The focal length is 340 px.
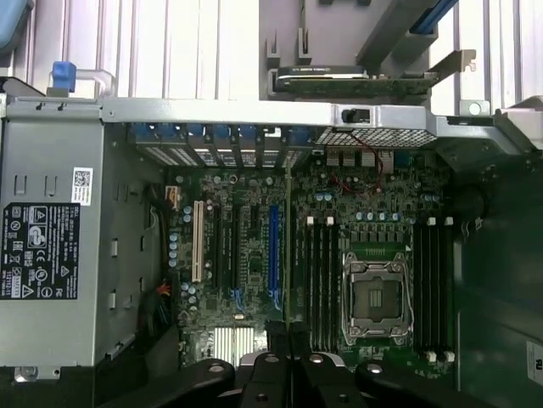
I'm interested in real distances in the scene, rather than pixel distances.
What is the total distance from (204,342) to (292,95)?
28.5 cm

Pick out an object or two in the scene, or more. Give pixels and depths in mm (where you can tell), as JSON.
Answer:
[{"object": "socket", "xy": [372, 292], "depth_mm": 372}, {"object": "ram", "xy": [288, 255]}]

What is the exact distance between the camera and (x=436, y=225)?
1.240ft

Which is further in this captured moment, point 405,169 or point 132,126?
point 405,169

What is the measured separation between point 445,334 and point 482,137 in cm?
23.4

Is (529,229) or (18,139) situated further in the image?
(529,229)

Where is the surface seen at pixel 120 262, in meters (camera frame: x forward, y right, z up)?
(0.260, -0.118, -0.042)

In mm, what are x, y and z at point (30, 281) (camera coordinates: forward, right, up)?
(219, -159, -49)

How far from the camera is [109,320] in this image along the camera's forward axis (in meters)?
0.242

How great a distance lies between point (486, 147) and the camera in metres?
0.270

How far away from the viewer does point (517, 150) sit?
0.826 feet

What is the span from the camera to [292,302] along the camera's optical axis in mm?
371

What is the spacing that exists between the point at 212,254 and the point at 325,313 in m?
0.141

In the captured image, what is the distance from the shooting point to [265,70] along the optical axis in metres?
0.397

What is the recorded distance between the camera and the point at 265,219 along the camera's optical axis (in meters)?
0.375

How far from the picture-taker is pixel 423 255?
378mm

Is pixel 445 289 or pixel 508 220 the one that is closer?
pixel 508 220

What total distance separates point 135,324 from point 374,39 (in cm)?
36.3
